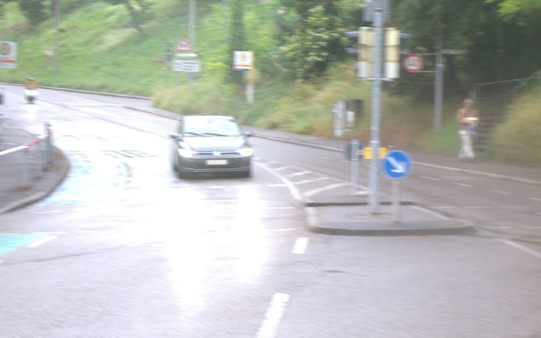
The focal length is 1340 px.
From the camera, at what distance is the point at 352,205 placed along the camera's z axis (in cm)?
2343

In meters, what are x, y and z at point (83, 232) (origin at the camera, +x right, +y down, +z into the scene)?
(-2.72, 0.91, 19.52)

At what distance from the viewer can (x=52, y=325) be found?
35.5ft

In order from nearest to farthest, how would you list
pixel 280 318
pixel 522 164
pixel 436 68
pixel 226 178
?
1. pixel 280 318
2. pixel 226 178
3. pixel 522 164
4. pixel 436 68

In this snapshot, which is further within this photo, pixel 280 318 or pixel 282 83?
pixel 282 83

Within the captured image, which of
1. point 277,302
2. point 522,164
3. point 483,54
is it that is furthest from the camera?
point 483,54

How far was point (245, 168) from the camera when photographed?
3248 cm

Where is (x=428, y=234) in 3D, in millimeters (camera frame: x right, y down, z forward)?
(2145, 892, 18227)

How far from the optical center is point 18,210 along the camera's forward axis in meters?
23.8

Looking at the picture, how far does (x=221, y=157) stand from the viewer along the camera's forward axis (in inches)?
1235

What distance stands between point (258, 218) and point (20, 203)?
5.32 m

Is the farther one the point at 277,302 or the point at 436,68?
the point at 436,68

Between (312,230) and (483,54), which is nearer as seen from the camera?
(312,230)

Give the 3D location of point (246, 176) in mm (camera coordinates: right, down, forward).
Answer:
(-553, 167, 30142)

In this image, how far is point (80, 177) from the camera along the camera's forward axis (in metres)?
30.6

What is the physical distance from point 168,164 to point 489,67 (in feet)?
50.2

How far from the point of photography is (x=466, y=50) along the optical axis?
150 feet

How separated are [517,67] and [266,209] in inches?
953

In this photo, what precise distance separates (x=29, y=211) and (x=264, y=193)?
5.06 metres

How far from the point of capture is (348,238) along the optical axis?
1768 cm

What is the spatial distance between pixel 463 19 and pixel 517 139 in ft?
24.5

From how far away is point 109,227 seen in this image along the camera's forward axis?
20.3 metres

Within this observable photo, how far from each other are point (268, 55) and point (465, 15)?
2653cm
